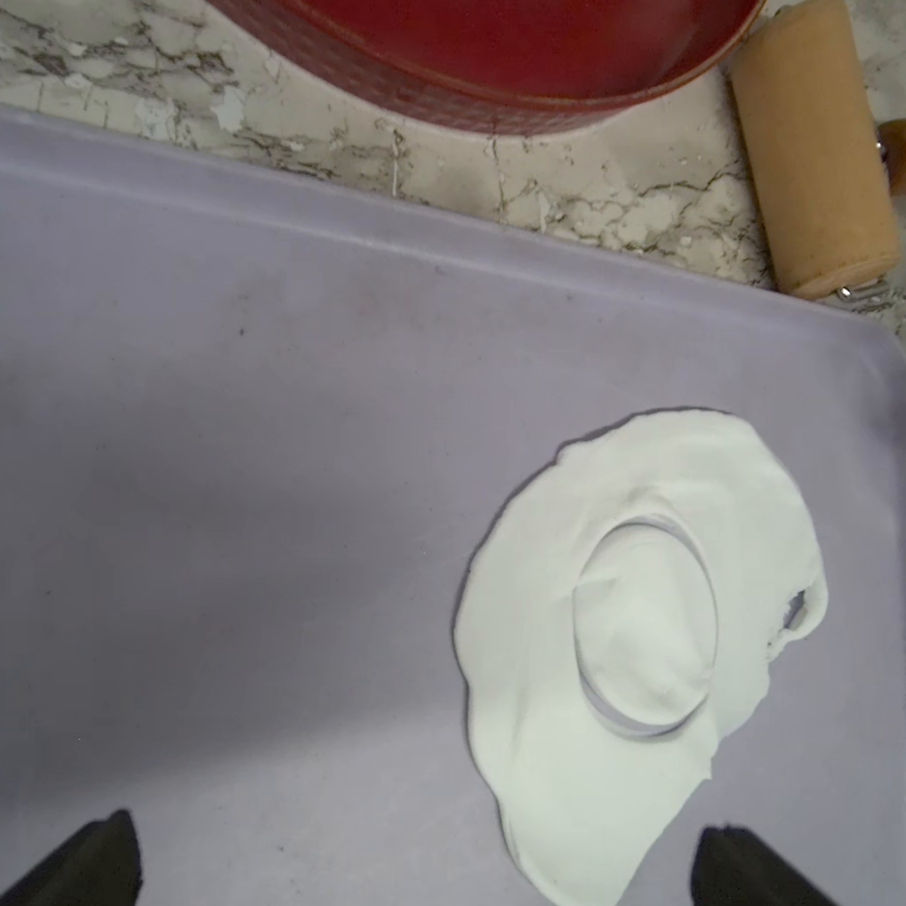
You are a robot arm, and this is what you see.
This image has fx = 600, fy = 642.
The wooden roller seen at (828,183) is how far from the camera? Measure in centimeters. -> That's 22.3 centimeters.
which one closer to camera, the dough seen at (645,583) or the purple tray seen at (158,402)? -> Closer: the purple tray
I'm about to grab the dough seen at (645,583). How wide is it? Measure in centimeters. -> I'd estimate 16.2 centimeters.
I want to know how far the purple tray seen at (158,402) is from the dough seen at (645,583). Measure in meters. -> It's about 0.165 meters.
